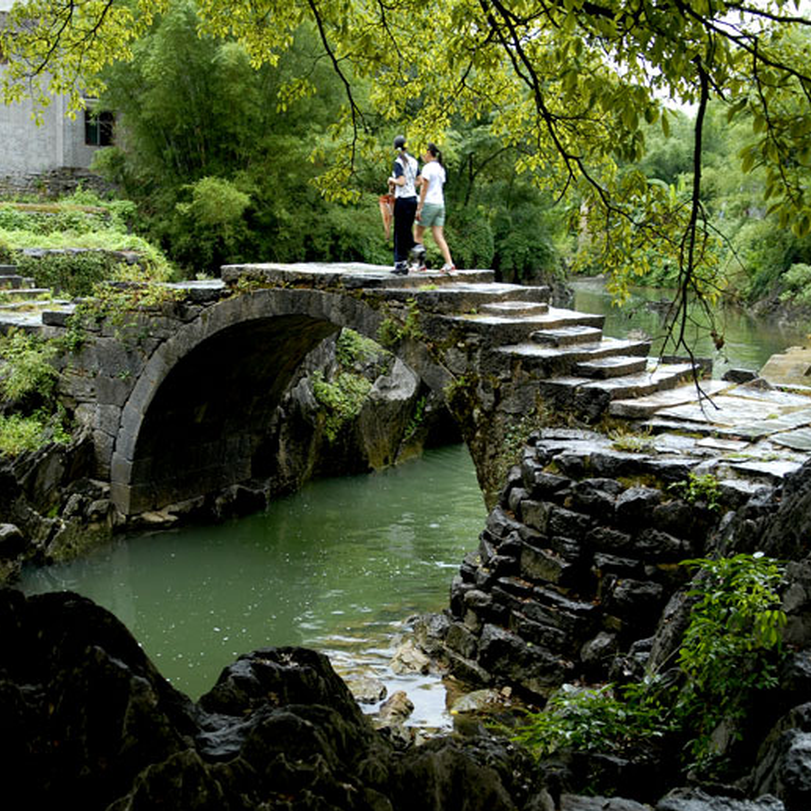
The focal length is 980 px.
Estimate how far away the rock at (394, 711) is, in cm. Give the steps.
Opposite edges: (379, 709), (414, 709)
Physical span ≈ 22.8 cm
Apparent span = 414 - 379 = 35 px
Depth = focal length · physical span / apparent span = 980 · 22.8 / 35 = 638.4 cm
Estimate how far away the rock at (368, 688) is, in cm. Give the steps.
Opposite edges: (348, 688), (387, 689)
Physical span ≈ 27.0 cm
Apparent span = √((387 - 348)² + (689 - 688)²) = 39 px
Depth = focal length · physical span / apparent span = 980 · 27.0 / 39 = 678.5 cm
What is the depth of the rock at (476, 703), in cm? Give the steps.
Opposite edges: (450, 706), (504, 699)
Physical span ≈ 35.7 cm
Apparent span = √((504 - 450)² + (706 - 699)²) = 54 px
Depth = focal length · physical span / apparent span = 980 · 35.7 / 54 = 647.9 cm
